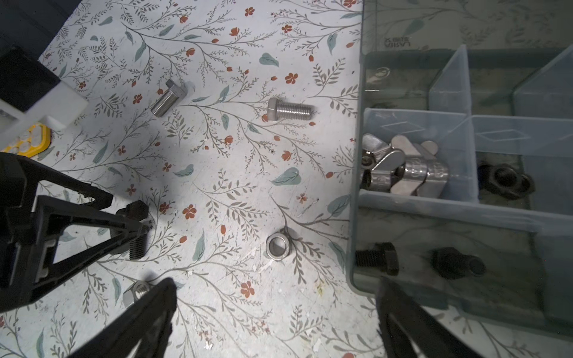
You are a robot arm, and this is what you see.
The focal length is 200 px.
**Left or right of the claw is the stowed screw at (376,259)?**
right

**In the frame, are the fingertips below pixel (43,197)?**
Yes

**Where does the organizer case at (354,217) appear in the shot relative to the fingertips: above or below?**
Above

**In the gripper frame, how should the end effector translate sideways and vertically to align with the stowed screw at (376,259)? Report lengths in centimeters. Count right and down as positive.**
(8.6, 4.7)

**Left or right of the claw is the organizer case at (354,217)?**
right

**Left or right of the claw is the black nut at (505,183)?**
right

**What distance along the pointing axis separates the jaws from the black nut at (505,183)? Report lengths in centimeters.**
8.0

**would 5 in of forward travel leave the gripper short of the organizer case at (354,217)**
No

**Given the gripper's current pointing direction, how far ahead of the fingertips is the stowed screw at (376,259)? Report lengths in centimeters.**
5.7

